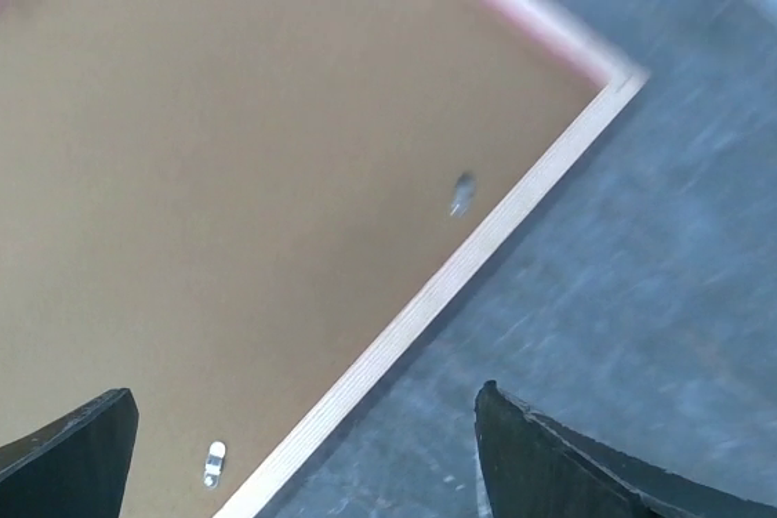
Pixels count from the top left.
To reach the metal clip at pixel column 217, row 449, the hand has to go left.
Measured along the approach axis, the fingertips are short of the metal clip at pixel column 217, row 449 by 7.0 cm.
